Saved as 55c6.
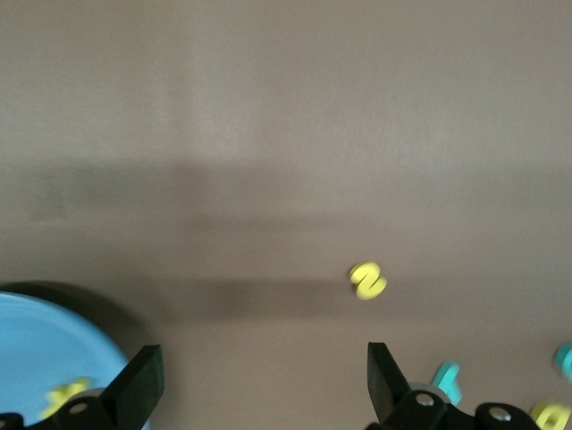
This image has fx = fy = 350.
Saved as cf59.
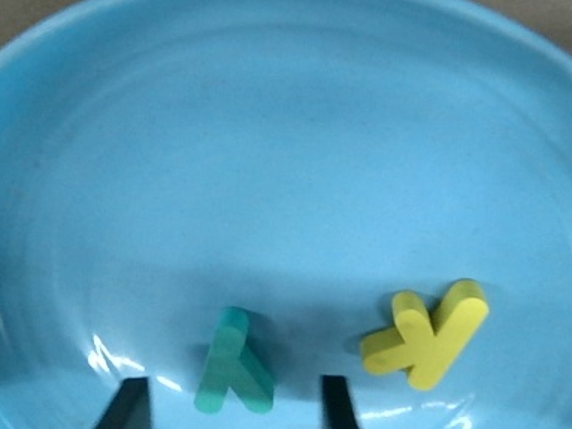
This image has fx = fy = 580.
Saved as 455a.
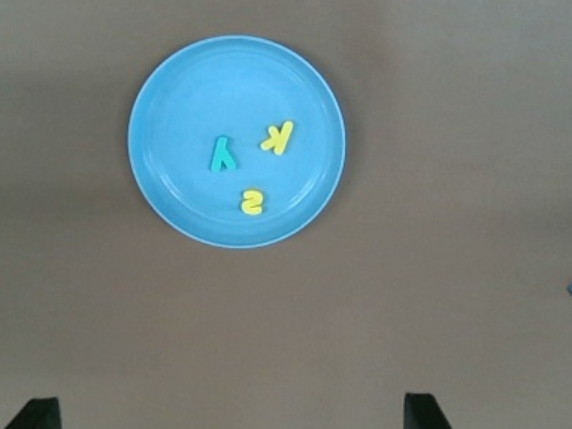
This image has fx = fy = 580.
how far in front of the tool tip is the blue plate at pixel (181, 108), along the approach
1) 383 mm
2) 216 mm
1) 383 mm
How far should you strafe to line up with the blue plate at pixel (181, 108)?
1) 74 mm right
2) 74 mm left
2) 74 mm left
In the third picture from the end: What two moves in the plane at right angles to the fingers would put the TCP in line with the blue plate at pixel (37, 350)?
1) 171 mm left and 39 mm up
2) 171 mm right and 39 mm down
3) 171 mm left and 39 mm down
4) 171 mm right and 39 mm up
3) 171 mm left and 39 mm down
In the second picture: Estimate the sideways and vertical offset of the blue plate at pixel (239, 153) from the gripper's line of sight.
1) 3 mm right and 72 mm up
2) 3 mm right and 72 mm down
1) 3 mm right and 72 mm up
